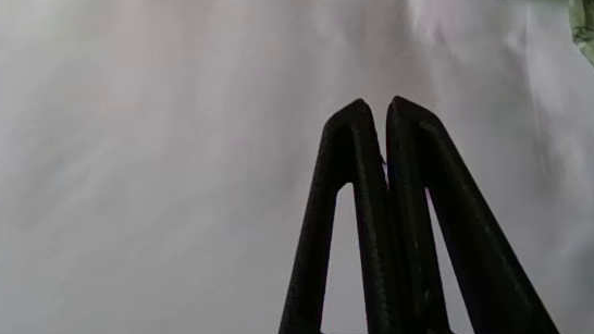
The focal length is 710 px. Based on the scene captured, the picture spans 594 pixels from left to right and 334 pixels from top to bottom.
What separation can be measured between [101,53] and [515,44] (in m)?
0.246

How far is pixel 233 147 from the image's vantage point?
1.241ft

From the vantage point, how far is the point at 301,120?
0.389m

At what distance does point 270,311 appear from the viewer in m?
0.312

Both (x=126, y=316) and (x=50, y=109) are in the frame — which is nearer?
(x=126, y=316)

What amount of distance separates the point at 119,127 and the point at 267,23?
11.7 centimetres

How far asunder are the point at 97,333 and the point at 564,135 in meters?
0.249

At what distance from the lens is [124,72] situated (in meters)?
0.410

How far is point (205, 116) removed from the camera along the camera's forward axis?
39.0 cm

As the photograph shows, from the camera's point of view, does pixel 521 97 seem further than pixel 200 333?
Yes

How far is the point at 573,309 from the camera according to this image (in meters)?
0.309

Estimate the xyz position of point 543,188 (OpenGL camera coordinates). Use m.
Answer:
(0.122, -0.011, -0.347)

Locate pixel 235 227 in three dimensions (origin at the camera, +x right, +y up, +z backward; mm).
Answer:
(-29, -30, -345)

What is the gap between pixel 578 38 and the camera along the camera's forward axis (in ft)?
1.348

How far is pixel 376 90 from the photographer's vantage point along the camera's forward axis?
39.9 cm

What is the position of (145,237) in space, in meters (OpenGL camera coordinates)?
(-0.072, -0.034, -0.339)

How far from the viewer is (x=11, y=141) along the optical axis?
1.215 feet

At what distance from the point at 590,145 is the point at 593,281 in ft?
0.265

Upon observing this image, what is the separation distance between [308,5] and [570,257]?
227 millimetres

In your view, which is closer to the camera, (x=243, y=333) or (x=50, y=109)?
(x=243, y=333)

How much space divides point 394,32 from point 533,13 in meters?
0.088
